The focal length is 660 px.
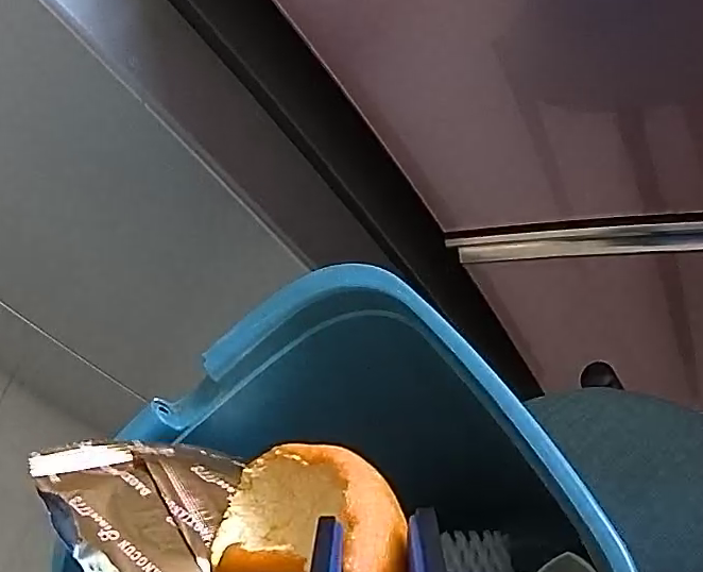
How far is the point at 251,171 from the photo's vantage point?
1.568 ft

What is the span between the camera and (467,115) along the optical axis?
18.28 inches

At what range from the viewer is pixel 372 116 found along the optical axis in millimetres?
501

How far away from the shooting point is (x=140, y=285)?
617mm

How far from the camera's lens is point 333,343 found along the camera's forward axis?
0.263 metres

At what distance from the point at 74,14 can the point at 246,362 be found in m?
0.257

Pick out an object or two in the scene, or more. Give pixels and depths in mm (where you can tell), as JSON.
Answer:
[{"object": "curved orange peel", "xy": [350, 543]}, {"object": "dark green stool", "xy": [681, 511]}, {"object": "wrapper", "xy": [139, 511], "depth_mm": 181}, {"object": "bin", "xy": [415, 384]}]

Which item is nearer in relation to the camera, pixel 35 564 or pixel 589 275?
pixel 589 275

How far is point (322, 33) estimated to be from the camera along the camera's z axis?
0.439 m

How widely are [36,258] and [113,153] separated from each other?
241 millimetres

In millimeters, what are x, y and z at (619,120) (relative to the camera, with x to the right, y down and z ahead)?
(183, -119, 416)

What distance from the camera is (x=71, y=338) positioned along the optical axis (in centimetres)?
80.6

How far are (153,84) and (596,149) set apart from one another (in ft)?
1.021

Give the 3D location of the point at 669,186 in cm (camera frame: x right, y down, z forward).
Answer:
(23.8, -8.1, 44.9)

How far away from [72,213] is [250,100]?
189mm

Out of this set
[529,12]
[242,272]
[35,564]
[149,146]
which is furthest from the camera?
[35,564]

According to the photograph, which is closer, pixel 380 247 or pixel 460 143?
pixel 460 143

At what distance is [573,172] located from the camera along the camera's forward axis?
1.564 ft
